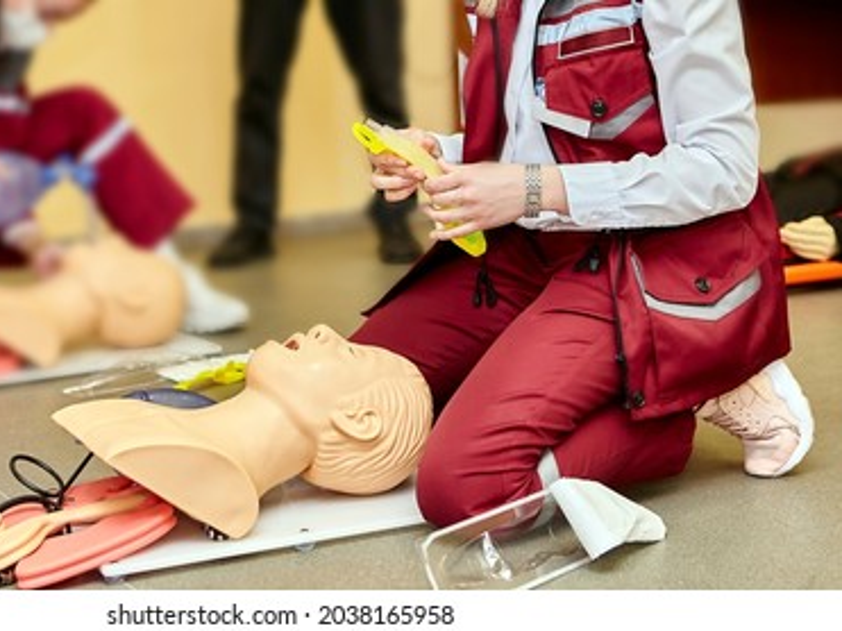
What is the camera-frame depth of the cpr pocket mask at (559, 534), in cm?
304.4
